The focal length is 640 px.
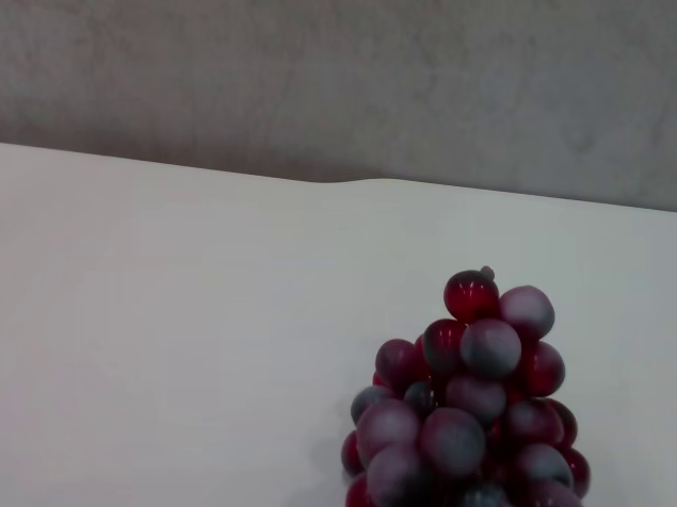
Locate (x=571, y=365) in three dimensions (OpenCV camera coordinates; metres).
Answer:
(0.110, 0.053, 0.304)

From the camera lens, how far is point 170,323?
12.49 inches

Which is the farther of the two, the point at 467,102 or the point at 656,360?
the point at 467,102

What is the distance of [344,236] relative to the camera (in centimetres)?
40.0

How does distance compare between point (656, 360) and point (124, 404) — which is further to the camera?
point (656, 360)

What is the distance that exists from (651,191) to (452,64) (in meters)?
0.16

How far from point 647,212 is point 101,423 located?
0.37 m

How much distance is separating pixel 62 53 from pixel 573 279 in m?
0.39

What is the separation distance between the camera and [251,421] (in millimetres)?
262

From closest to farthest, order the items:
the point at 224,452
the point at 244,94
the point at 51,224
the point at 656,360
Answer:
the point at 224,452
the point at 656,360
the point at 51,224
the point at 244,94

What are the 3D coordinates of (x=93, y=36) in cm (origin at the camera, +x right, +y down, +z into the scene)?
(-17.6, -15.6, 46.9)

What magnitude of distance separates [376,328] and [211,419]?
0.10m

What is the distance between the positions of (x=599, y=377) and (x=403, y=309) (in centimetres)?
9.8

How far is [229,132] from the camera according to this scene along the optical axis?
1.591 feet

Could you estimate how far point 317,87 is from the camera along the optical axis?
0.45 meters

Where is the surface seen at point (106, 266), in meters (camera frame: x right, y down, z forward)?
(-0.128, 0.007, 0.359)

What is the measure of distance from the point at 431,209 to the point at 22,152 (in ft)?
1.01

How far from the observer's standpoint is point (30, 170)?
0.46 metres

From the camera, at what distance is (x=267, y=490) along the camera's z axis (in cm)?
23.4

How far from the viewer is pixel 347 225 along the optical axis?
0.41 m

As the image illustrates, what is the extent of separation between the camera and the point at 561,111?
42.6 centimetres

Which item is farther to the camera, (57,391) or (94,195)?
(94,195)

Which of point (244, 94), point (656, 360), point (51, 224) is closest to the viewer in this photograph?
point (656, 360)
